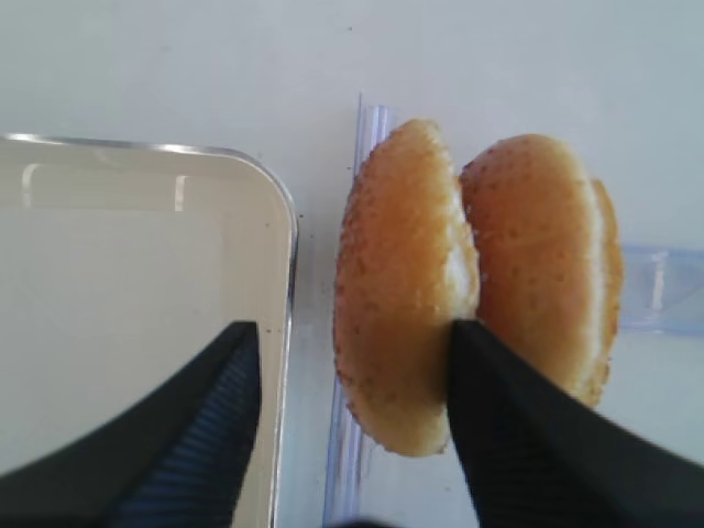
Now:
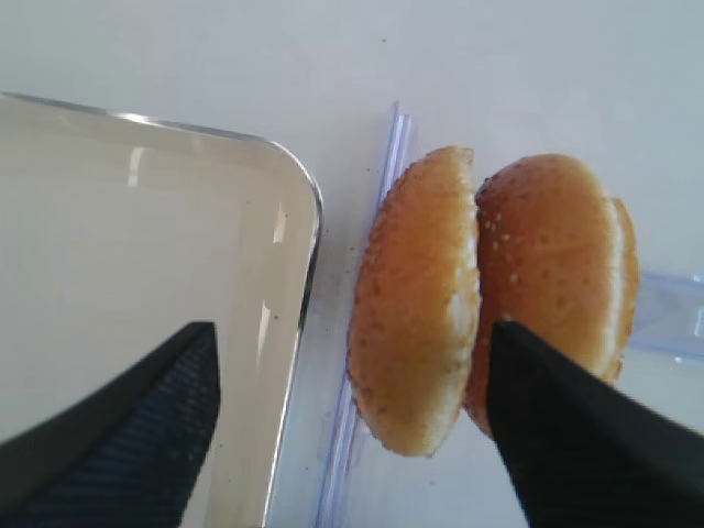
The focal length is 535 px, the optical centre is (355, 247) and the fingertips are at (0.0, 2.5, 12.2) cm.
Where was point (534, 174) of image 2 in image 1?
[504, 159]
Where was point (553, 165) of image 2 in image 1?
[525, 148]
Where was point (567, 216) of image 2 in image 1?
[537, 205]
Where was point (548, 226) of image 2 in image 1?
[517, 217]
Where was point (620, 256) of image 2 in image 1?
[599, 246]
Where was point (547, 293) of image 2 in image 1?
[517, 293]
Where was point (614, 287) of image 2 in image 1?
[593, 282]
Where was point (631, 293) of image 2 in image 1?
[615, 286]
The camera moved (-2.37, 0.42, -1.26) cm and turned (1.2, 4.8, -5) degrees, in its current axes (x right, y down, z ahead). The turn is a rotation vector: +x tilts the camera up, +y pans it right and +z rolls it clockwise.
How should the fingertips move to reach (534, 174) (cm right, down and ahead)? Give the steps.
Same point in image 1: (504, 159)
Lens distortion: small
Without the rotation = (504, 159) rotated by (-1.2, -4.8, 5) degrees = (463, 183)
Disparity in x = 463 - 534 = -71 px
Pixels from centre = 463 - 355 = 108 px
Depth = (focal length * move right - pixels from centre * move ahead) / disparity = (535 * (-2.37) - 108 * (-1.26)) / (-71) = (-1267.95 - (-136.08)) / (-71) = -1131.87 / (-71) = 15.9 cm
Right of the camera = (x - centre x) * depth / focal length = (534 - 355) * 15.9 / 535 = 5.3 cm
Down from the camera = (y - centre y) * depth / focal length = (174 - 247) * 15.9 / 535 = -2.2 cm
Offset = (right, down, depth) - fingertips = (5.3, -2.2, 15.9) - (0.0, 2.5, 12.2) = (5.3, -4.7, 3.7) cm
Between the fingers? no
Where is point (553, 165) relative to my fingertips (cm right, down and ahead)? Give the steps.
Same point in image 1: (525, 148)
Lens distortion: small
Without the rotation = (525, 148) rotated by (-1.2, -4.8, 5) degrees = (484, 175)
Disparity in x = 484 - 553 = -69 px
Pixels from centre = 484 - 355 = 129 px
Depth = (focal length * move right - pixels from centre * move ahead) / disparity = (535 * (-2.37) - 129 * (-1.26)) / (-69) = (-1267.95 - (-162.54)) / (-69) = -1105.41 / (-69) = 16.0 cm
Right of the camera = (x - centre x) * depth / focal length = (553 - 355) * 16.0 / 535 = 5.9 cm
Down from the camera = (y - centre y) * depth / focal length = (165 - 247) * 16.0 / 535 = -2.5 cm
Offset = (right, down, depth) - fingertips = (5.9, -2.5, 16.0) - (0.0, 2.5, 12.2) = (5.9, -5.0, 3.8) cm
Between the fingers? no
